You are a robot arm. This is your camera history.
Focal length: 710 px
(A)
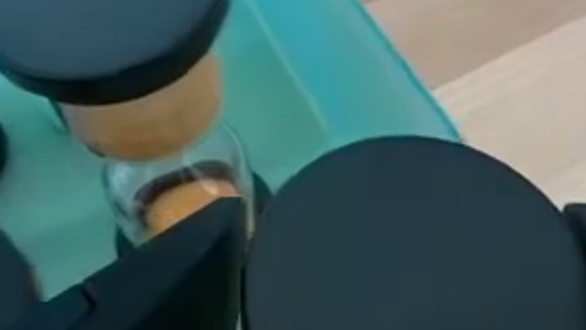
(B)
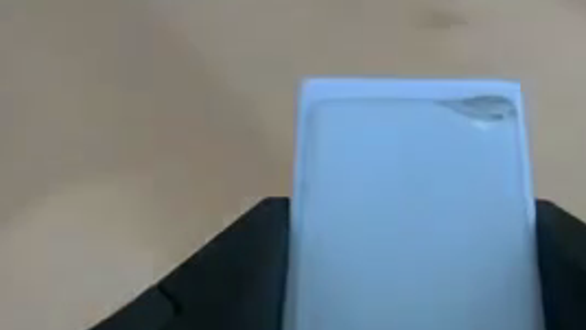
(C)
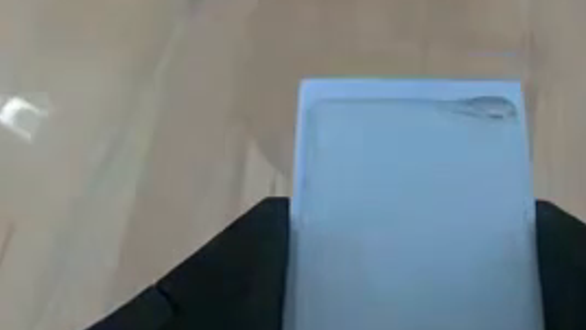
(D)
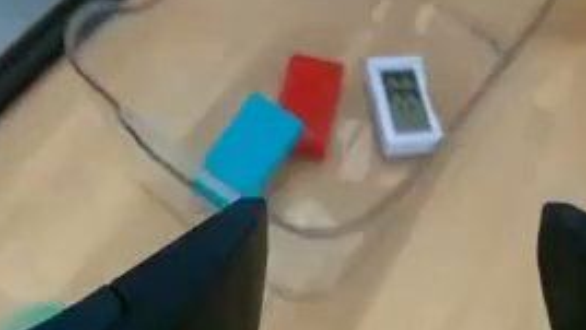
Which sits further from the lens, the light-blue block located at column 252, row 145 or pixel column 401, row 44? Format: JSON {"estimate": "pixel column 401, row 44"}
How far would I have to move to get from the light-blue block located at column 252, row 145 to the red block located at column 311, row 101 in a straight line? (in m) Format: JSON {"estimate_m": 0.049}
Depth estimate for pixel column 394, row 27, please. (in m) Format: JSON {"estimate_m": 0.478}
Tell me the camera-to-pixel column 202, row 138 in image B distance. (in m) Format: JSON {"estimate_m": 0.225}
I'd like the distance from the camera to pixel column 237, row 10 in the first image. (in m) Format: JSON {"estimate_m": 0.264}
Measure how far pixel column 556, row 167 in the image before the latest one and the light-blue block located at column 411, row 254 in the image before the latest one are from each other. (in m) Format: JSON {"estimate_m": 0.080}
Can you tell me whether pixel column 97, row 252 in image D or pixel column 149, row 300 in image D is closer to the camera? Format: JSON {"estimate": "pixel column 149, row 300 in image D"}
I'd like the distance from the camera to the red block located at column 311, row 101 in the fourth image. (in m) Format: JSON {"estimate_m": 0.418}
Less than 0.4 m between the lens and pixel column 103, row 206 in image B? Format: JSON {"estimate": true}
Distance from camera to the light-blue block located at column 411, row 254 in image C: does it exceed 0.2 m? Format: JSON {"estimate": false}
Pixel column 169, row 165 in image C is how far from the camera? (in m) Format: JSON {"estimate_m": 0.181}
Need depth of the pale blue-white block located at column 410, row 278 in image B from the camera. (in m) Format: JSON {"estimate_m": 0.096}
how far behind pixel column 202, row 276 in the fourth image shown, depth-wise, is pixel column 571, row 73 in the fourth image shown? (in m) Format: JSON {"estimate_m": 0.385}
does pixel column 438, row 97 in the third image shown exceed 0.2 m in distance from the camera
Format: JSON {"estimate": false}
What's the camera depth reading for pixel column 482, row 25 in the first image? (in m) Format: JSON {"estimate_m": 0.251}
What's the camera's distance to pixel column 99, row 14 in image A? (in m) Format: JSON {"estimate_m": 0.127}
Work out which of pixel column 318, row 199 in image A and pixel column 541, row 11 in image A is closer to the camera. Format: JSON {"estimate": "pixel column 318, row 199 in image A"}
